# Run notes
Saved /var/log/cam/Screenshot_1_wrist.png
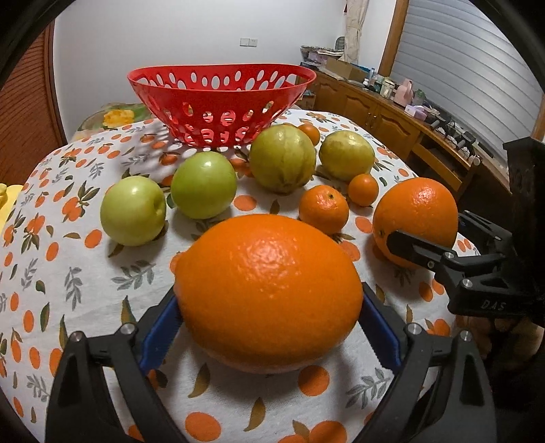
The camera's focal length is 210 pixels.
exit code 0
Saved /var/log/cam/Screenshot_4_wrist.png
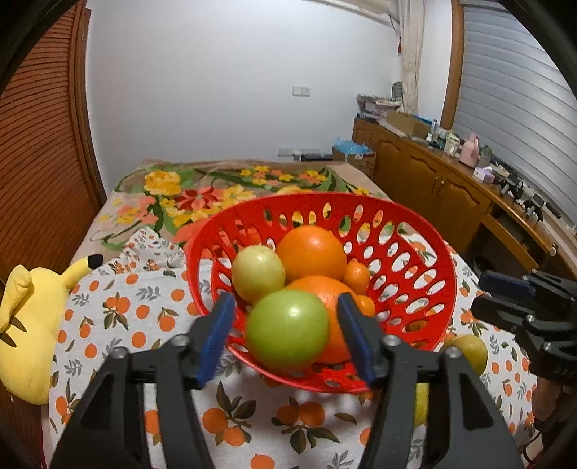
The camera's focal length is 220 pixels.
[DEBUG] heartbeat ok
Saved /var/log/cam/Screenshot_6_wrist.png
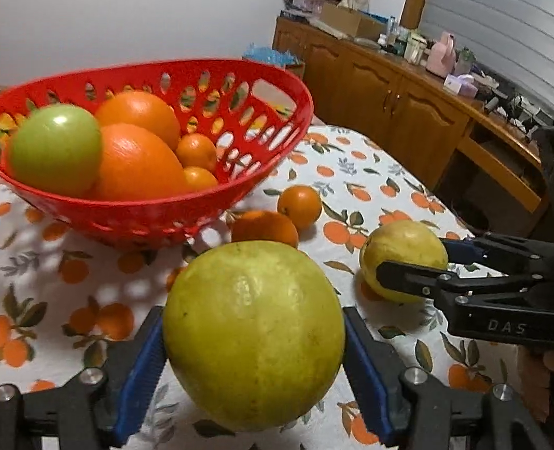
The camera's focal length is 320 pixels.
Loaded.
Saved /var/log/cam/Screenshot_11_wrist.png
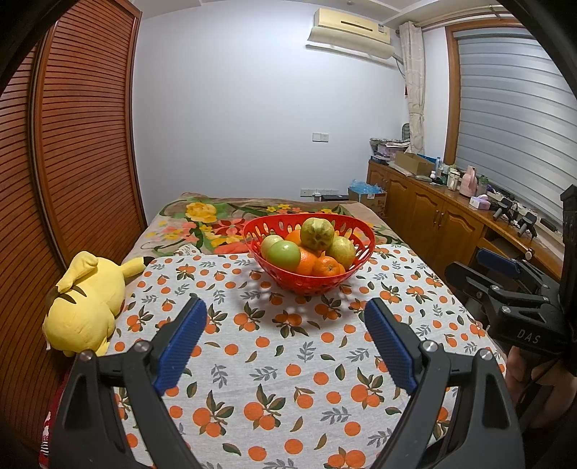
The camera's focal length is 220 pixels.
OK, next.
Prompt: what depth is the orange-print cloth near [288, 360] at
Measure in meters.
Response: 0.281

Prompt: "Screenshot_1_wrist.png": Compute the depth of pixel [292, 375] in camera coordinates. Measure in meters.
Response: 0.102

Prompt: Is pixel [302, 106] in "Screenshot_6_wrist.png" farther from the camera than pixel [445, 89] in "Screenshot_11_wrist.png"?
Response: no

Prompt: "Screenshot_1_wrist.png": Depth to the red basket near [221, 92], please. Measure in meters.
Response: 0.143

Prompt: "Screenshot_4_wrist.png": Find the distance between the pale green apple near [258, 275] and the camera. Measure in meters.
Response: 0.185

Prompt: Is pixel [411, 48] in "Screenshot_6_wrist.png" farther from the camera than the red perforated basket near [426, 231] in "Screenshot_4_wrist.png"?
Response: yes

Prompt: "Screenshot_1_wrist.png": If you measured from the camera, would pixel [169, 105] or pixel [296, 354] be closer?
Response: pixel [296, 354]

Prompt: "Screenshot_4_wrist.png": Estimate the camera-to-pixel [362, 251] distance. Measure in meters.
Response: 0.275

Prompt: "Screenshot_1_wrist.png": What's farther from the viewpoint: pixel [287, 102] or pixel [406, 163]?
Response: pixel [406, 163]

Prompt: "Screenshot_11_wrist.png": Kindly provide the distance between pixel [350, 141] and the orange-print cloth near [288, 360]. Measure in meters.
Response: 2.317

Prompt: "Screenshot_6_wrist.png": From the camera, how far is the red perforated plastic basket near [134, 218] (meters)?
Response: 0.138

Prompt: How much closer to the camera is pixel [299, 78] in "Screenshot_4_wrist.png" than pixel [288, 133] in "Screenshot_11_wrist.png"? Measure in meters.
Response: 0.448

